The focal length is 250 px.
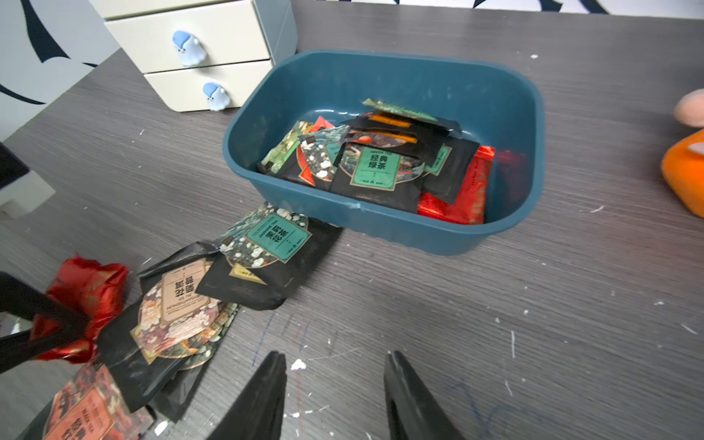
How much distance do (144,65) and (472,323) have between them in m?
0.435

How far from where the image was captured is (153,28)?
26.5cm

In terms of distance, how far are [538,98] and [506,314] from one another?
15.2 centimetres

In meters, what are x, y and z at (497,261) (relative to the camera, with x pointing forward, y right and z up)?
(0.197, 0.125, -0.030)

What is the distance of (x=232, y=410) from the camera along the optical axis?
0.068 meters

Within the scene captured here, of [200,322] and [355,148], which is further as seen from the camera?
[355,148]

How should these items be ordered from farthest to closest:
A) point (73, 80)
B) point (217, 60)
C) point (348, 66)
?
point (73, 80), point (217, 60), point (348, 66)

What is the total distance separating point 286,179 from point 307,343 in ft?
0.443

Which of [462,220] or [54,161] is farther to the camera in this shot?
[54,161]

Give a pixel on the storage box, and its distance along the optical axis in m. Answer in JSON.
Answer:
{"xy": [437, 79], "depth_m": 0.233}

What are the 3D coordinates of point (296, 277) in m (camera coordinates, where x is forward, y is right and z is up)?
(0.193, -0.035, -0.041)

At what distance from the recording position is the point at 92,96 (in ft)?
1.416

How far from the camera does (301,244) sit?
0.213m

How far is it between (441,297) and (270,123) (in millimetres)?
222

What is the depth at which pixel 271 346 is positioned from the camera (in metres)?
0.192

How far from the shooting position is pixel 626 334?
16.2cm

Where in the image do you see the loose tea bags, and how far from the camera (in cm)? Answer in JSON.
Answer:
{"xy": [183, 297], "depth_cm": 20.1}

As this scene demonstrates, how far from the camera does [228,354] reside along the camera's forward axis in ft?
0.636

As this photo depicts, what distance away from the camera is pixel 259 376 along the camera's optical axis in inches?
3.17
